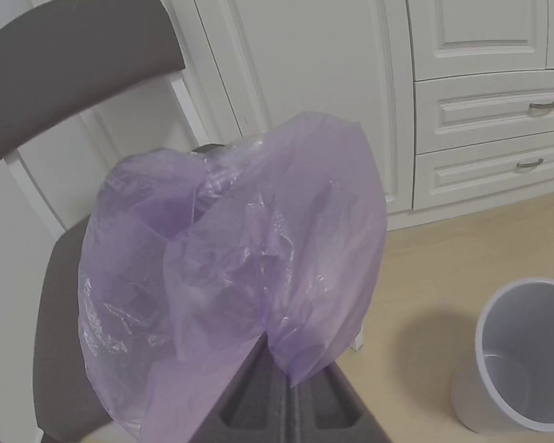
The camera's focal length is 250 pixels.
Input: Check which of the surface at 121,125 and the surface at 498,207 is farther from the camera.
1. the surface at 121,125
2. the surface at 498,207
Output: 2. the surface at 498,207
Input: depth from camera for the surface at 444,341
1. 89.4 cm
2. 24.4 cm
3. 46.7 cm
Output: 3. 46.7 cm
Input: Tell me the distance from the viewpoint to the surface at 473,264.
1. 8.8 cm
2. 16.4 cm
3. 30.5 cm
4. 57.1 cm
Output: 4. 57.1 cm
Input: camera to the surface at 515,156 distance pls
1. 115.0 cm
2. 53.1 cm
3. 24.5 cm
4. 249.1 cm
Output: 2. 53.1 cm
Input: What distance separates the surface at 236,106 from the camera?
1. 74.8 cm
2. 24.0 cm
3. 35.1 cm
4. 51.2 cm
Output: 4. 51.2 cm
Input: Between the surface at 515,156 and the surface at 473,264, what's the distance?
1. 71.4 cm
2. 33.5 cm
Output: 2. 33.5 cm
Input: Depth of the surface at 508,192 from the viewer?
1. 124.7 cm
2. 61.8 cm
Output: 2. 61.8 cm
